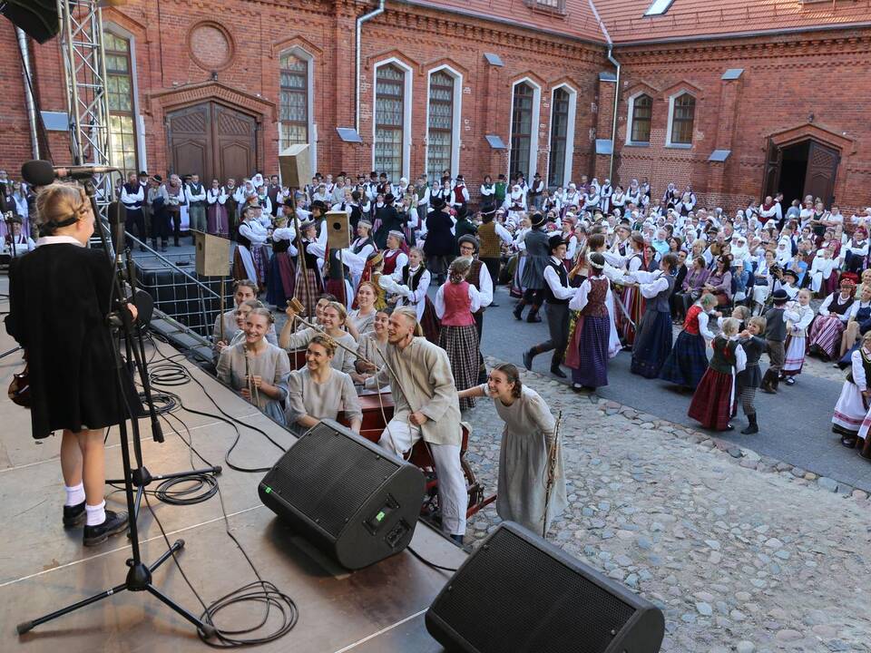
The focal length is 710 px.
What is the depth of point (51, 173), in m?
2.707
